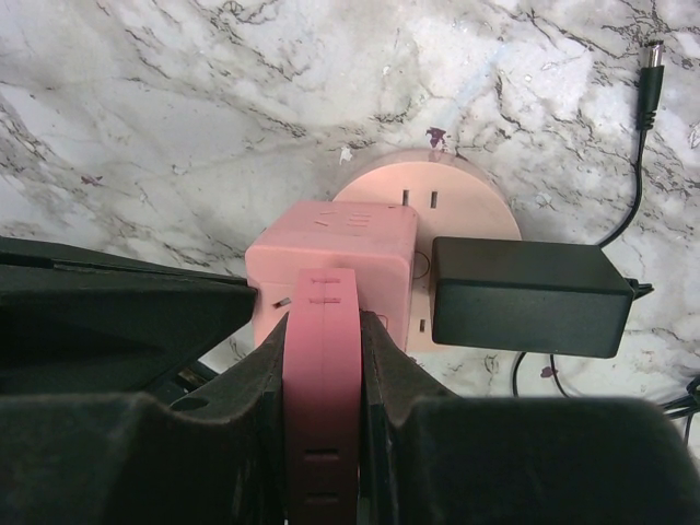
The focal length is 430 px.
> the black power adapter, width
Roughly 70 millimetres
